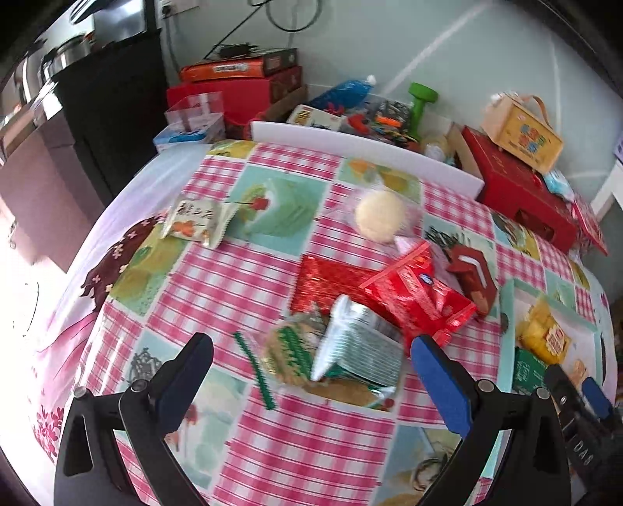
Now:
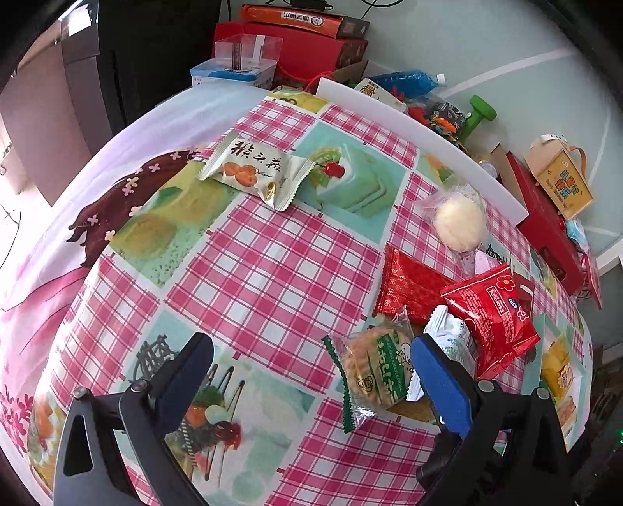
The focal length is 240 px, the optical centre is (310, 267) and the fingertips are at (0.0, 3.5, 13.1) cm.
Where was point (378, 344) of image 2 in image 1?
[279, 335]
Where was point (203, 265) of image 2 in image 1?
[167, 297]
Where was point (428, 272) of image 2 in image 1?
[346, 269]
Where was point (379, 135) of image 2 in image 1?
[301, 160]
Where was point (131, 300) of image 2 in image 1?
[126, 328]
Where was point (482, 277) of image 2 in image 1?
[397, 261]
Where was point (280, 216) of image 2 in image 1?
[217, 253]
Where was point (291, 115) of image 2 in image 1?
[225, 166]
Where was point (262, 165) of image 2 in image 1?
[199, 217]
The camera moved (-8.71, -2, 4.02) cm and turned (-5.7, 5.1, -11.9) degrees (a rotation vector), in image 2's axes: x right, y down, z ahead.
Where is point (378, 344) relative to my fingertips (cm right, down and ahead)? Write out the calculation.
Match in image 1: (279, 335)
Lens distortion: small
Corrected for the turn = (279, 335) rotated by (5.7, -5.1, 11.9) degrees = (247, 301)
Disparity in x = 247 - 378 = -131 px
Pixels from centre = 247 - 310 = -63 px
Depth = (focal length × move right - pixels from centre × move ahead) / disparity = (240 × (-8.71) - (-63) × 4.02) / (-131) = (-2090.4 - (-253.26)) / (-131) = -1837.14 / (-131) = 14.0 cm
Right of the camera ≈ 4.3 cm
Down from the camera ≈ 4.8 cm
From the fingertips = (right, down, depth) - fingertips = (4.3, 4.8, 14.0) - (0.0, 3.5, 13.1) = (4.3, 1.3, 0.9) cm
Between the fingers? maybe
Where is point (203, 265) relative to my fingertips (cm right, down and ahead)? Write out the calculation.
Match in image 1: (167, 297)
Lens distortion: too large to triangulate
Depth by eye ≈ 15.5 cm
Right of the camera ≈ -7.4 cm
Down from the camera ≈ -0.1 cm
From the fingertips = (right, down, depth) - fingertips = (-7.4, -0.1, 15.5) - (0.0, 3.5, 13.1) = (-7.4, -3.6, 2.4) cm
Between the fingers? no
